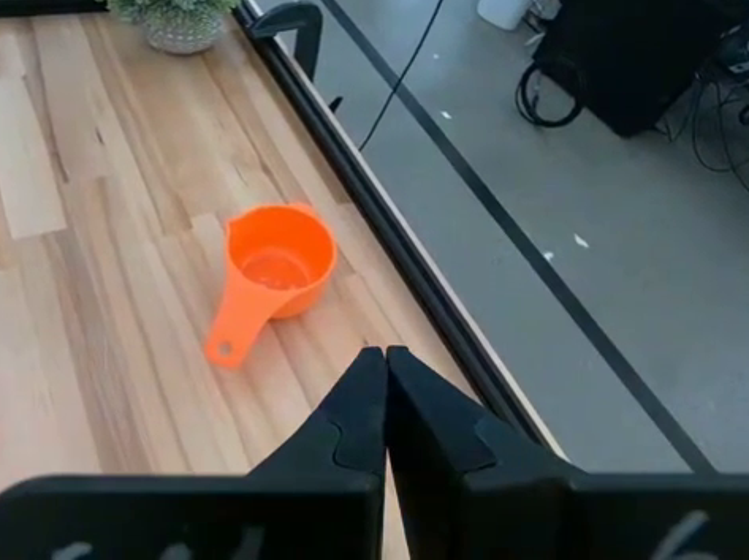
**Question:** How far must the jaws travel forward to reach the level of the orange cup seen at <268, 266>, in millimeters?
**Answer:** Around 319 mm to go.

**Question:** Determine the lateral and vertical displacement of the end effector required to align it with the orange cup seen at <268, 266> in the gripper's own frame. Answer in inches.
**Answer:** The gripper should go 2.8 in to the left and 3.5 in down.

